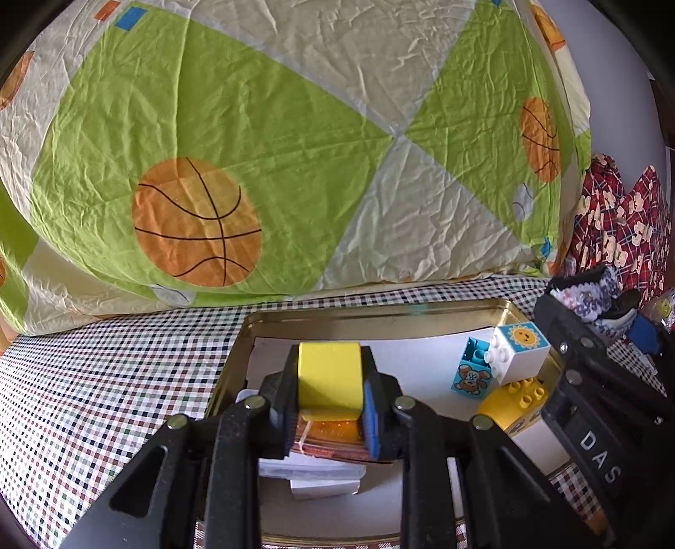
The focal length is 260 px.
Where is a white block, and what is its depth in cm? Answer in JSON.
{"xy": [517, 353], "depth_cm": 13.3}
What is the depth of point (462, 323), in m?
0.257
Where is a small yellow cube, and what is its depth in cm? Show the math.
Location: (329, 368)
Opposite edges: (298, 381), (362, 381)
Apparent size = 362 − 298 = 64 px
True size ≈ 2.4 cm
Distance = focal length × true size / apparent size = 260 × 2.4 / 64 = 9.8 cm
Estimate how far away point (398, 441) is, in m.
0.066
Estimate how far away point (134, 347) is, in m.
0.260
